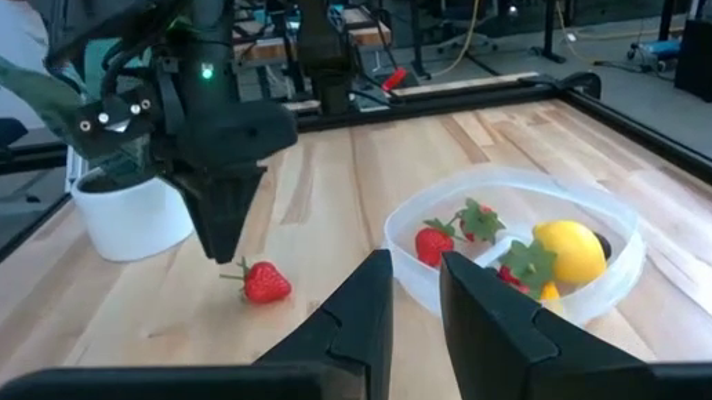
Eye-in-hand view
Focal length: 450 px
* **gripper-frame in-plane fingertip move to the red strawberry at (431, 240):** 1.0 inches right, 4.3 inches down
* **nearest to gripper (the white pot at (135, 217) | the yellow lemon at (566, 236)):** the yellow lemon
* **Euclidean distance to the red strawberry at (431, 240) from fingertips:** 10.2 inches
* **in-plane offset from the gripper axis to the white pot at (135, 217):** 9.6 inches left, 4.4 inches down
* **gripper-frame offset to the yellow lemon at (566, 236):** 4.7 inches right, 3.4 inches down, 7.6 inches forward
